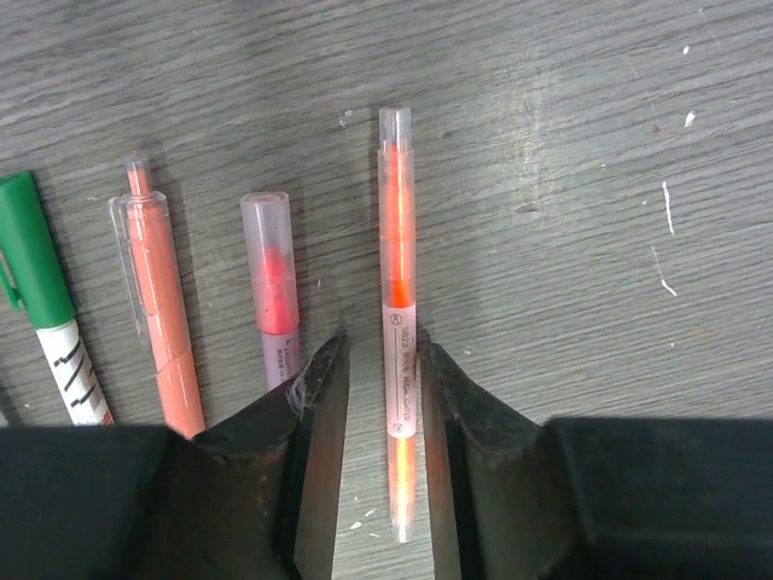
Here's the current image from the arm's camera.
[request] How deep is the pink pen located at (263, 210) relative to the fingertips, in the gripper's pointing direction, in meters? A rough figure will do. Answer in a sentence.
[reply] The remaining forward travel before the fingers are even with the pink pen located at (263, 210) is 0.01 meters.
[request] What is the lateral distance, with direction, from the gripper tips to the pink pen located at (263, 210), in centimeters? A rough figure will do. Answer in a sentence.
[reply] Relative to the jaws, the side-to-side position of the pink pen located at (263, 210) is 3 centimeters to the left.
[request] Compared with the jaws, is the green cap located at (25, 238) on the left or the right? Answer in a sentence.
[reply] To grasp the green cap located at (25, 238), the jaws have to slide left.
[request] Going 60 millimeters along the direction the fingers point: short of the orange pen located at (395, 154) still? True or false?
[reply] false
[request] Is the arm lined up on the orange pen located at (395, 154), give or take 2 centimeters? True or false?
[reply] false
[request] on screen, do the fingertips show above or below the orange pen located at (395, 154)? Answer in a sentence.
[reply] In the image, the fingertips are below the orange pen located at (395, 154).
